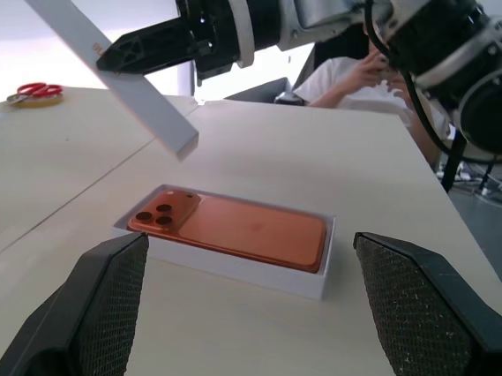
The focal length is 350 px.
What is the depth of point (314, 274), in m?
0.249
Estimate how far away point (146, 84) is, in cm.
27.2
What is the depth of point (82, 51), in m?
0.258
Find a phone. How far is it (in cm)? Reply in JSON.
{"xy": [267, 234], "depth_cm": 28.4}
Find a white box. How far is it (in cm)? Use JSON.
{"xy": [304, 284], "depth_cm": 24.8}
